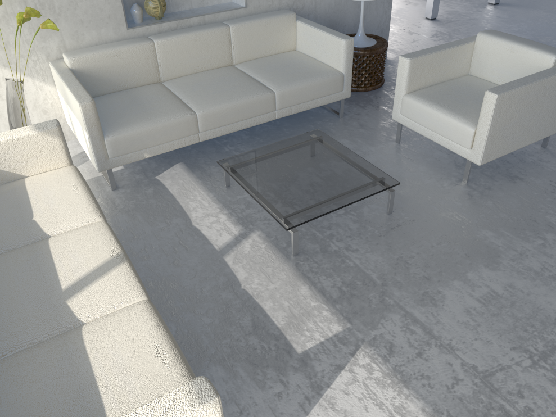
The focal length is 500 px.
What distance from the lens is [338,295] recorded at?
7.54 ft

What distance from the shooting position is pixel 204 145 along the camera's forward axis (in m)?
3.48

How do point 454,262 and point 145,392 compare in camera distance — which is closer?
point 145,392

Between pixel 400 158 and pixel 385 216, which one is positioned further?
pixel 400 158

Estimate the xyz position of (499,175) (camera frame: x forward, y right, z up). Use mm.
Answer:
(3069, 1366, 203)

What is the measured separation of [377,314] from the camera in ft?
7.21

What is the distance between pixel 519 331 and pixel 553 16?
5.01 metres

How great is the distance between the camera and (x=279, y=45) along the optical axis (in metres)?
3.84

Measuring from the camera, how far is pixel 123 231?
2724 mm

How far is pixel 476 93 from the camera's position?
3137mm

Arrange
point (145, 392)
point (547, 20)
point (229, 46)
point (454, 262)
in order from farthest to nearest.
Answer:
point (547, 20)
point (229, 46)
point (454, 262)
point (145, 392)

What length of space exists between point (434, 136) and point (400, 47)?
2263mm

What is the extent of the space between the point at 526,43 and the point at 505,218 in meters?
1.14

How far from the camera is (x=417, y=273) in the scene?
2400 mm

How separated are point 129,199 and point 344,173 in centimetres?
128

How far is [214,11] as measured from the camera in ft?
12.2

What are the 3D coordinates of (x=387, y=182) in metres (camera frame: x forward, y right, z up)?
(2.70, 0.59, 0.14)

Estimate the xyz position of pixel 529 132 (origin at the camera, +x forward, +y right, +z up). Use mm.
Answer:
(2973, 1501, 452)

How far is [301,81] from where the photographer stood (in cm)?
340

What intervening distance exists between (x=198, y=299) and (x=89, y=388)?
84 centimetres

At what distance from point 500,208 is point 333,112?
1.51 m

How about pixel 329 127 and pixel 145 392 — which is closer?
pixel 145 392

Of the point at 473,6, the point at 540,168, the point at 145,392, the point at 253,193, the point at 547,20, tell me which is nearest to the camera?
the point at 145,392
